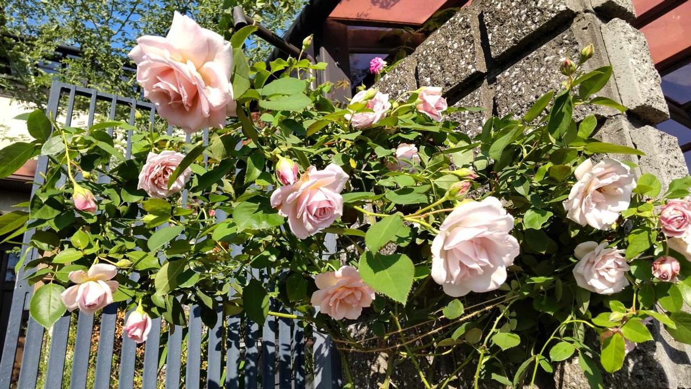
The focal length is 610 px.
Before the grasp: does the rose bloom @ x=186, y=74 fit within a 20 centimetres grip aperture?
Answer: yes
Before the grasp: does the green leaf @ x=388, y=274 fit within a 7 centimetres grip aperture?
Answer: yes
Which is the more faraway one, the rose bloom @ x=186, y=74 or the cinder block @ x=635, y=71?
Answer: the cinder block
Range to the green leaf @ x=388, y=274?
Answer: 0.568 metres
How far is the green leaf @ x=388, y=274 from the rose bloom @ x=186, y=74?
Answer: 0.251 metres
